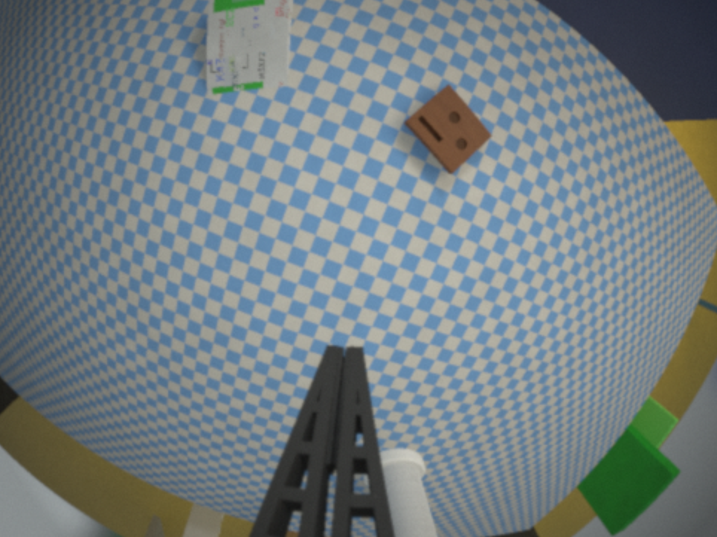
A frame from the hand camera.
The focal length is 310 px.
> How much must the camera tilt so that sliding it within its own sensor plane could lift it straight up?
73°
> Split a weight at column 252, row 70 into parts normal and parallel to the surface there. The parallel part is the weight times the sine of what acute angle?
13°
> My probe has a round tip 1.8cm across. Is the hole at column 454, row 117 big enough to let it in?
no
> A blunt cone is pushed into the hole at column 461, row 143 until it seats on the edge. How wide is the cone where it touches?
1.2cm
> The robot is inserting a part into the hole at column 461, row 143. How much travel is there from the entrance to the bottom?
0.5cm
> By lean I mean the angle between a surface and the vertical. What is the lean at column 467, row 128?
89°
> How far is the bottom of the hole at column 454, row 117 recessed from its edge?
0.6cm
